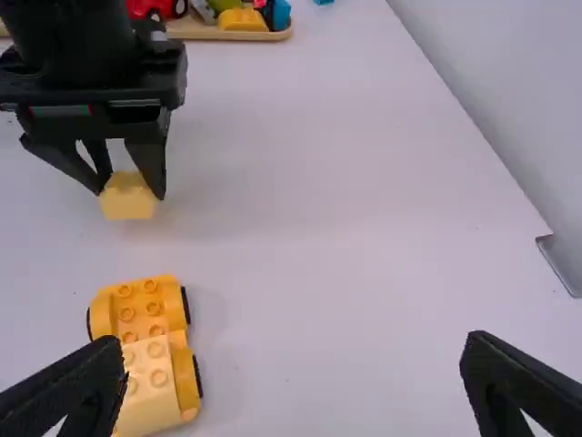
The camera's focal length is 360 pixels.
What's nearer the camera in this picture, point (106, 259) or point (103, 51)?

point (103, 51)

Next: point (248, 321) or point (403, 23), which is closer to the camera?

point (248, 321)

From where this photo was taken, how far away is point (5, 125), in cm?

~31.8cm

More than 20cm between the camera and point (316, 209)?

yes

